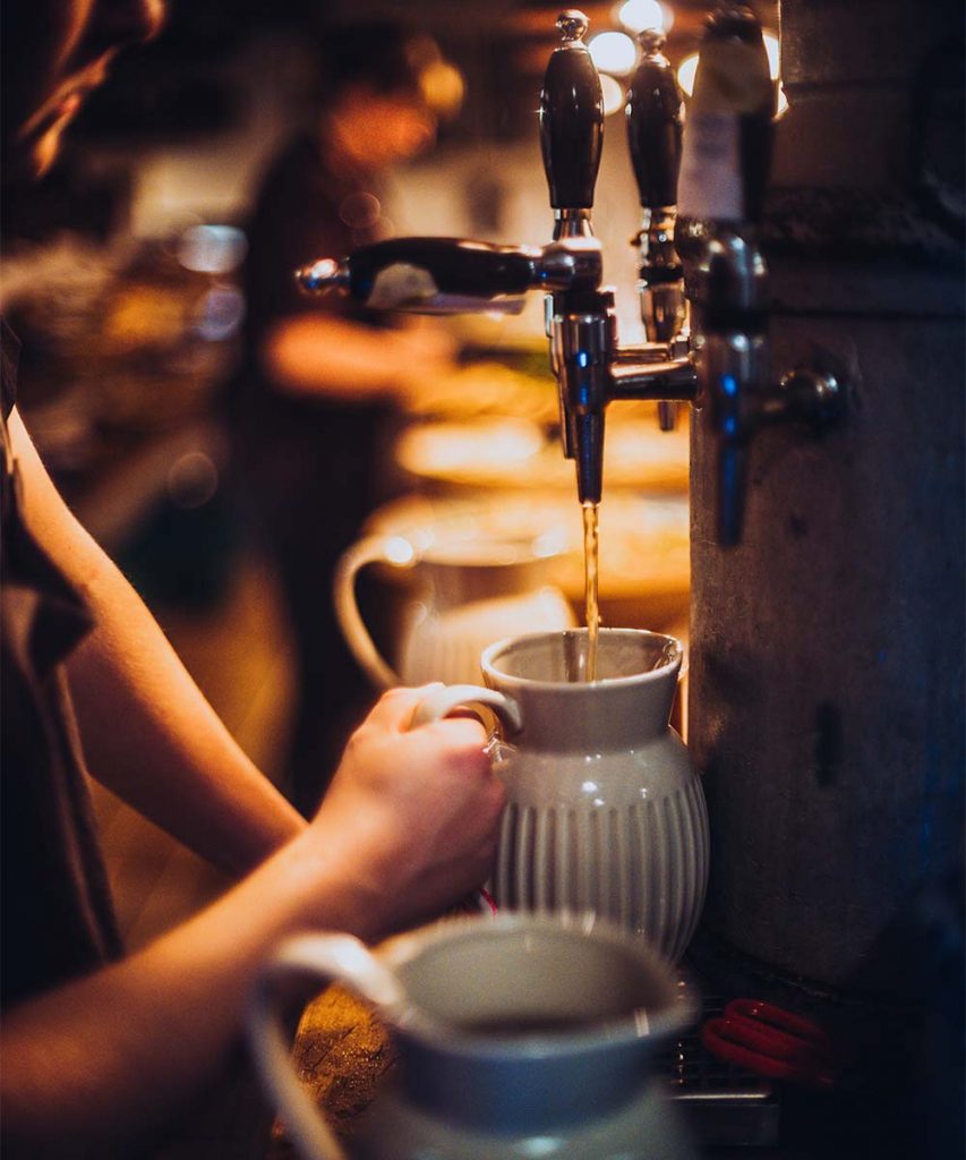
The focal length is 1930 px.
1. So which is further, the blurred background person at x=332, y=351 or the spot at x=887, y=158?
The blurred background person at x=332, y=351, by depth.
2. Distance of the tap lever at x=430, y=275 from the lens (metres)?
The camera is 1.039 metres from the tap lever at x=430, y=275.
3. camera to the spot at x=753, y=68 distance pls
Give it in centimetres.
Its depth is about 91.9 centimetres.
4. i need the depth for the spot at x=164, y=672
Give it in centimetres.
Depth: 127.0 centimetres.
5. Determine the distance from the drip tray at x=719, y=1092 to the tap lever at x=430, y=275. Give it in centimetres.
That's roughly 45.3 centimetres.
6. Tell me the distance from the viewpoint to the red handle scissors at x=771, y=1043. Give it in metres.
It's about 1.013 metres away.
